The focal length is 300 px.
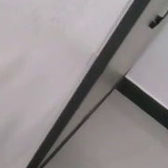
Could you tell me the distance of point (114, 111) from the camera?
4.192 ft

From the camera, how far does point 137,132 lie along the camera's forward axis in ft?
4.08

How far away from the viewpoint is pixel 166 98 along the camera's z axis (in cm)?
134.7

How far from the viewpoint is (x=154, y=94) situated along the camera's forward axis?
136.1cm

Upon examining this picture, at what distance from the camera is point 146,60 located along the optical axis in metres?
1.30

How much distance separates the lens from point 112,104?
1.30 metres
